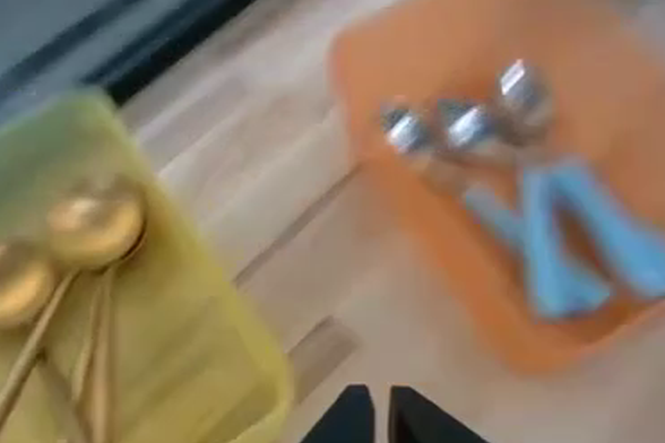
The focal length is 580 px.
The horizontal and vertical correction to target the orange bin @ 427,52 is 4 cm to the right and 8 cm up.
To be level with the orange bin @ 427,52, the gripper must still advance 24 cm.
